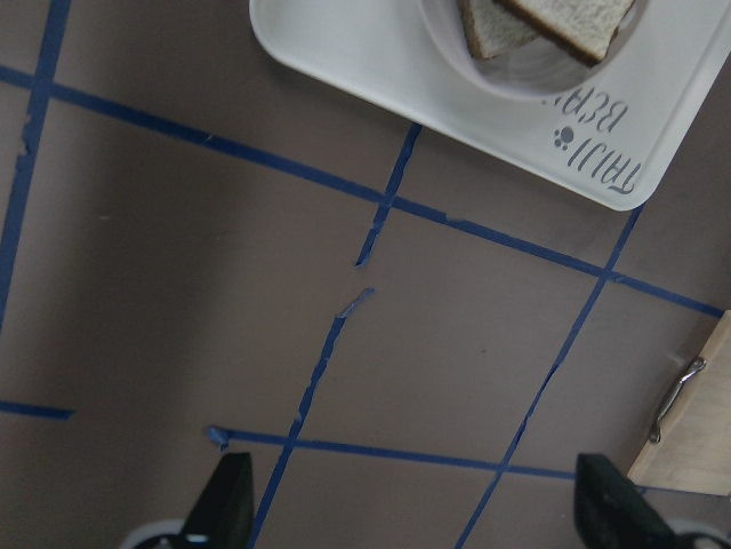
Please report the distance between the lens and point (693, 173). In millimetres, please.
507 millimetres
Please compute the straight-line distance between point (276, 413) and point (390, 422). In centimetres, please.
11.1 centimetres
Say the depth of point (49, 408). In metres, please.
0.401 metres
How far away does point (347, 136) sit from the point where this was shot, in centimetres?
39.2 centimetres
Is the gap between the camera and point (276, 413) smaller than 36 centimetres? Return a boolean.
false
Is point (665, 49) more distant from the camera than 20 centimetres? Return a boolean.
true
